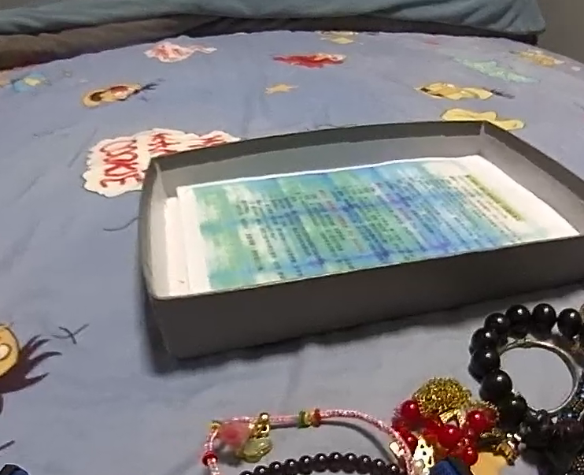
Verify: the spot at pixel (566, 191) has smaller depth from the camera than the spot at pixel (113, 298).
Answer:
No.
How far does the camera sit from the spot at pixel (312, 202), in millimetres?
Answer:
The spot at pixel (312, 202) sits about 353 millimetres away.
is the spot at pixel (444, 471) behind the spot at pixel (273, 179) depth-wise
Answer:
No.
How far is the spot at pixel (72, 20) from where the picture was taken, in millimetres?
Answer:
Maybe 1038 millimetres.
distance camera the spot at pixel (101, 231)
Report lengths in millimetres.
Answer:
Maybe 328 millimetres.
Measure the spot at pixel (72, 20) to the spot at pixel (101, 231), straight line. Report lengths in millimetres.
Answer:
I'd say 980 millimetres.
